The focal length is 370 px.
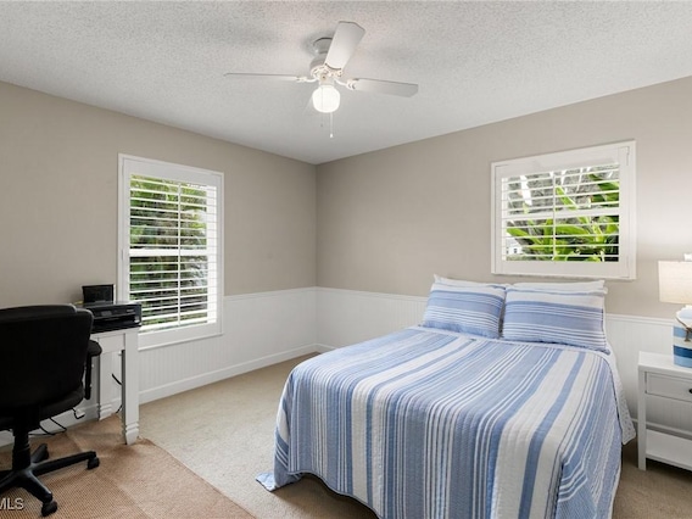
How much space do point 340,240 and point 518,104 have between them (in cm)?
239

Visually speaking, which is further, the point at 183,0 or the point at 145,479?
the point at 145,479

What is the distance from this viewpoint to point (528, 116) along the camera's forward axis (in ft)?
10.8

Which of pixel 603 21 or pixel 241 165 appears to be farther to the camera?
pixel 241 165

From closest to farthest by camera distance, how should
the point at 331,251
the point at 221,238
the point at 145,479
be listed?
the point at 145,479, the point at 221,238, the point at 331,251

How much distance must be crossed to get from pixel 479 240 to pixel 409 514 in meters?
2.52

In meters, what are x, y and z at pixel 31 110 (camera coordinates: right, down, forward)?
(-2.26, -1.07, 2.58)

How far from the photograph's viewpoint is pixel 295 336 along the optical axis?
4.65 meters

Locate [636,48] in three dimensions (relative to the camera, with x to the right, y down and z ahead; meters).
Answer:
(1.66, -1.21, 2.23)

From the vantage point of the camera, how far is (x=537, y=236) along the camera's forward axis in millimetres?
3270

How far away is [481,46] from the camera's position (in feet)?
7.12

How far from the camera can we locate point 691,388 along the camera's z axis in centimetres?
225

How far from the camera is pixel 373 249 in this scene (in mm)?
4338

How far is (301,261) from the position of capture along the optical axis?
15.5 ft

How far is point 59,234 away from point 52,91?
1.04 metres

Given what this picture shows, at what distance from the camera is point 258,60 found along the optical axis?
7.43 feet

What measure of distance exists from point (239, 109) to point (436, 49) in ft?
5.31

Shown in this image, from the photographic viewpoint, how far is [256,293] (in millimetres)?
4182

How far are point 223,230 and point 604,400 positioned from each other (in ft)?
10.9

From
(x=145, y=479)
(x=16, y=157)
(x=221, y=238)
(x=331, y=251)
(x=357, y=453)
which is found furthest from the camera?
(x=331, y=251)

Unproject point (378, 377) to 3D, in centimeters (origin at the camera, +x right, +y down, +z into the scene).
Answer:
(16, 61, 195)

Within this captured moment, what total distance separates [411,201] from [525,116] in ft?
4.20
